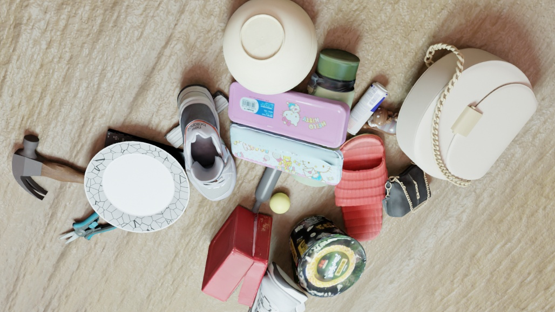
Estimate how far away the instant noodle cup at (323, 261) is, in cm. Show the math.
Edges: (323, 216), (323, 297)
Actual span parallel to the image plane ≈ 15.7 cm
Apparent span = 297 - 216 = 81 px
Focal length ≈ 500 px
Depth = focal length * actual span / apparent span = 500 * 15.7 / 81 = 96.9 cm
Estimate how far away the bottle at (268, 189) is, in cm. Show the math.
Edges: (273, 169), (254, 212)
Actual span parallel to the image plane ≈ 9.1 cm
Apparent span = sqrt((273 - 254)^2 + (212 - 169)^2) = 47 px
Depth = focal length * actual span / apparent span = 500 * 9.1 / 47 = 96.8 cm
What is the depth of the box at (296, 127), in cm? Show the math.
Edges: (229, 117), (345, 139)
Actual span parallel to the image plane ≈ 19.9 cm
Apparent span = sqrt((345 - 229)^2 + (139 - 117)^2) = 118 px
Depth = focal length * actual span / apparent span = 500 * 19.9 / 118 = 84.3 cm
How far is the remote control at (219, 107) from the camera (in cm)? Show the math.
Edges: (170, 143), (225, 96)
Actual span parallel to the image plane ≈ 12.8 cm
Apparent span = sqrt((225 - 170)^2 + (143 - 96)^2) = 72 px
Depth = focal length * actual span / apparent span = 500 * 12.8 / 72 = 88.9 cm
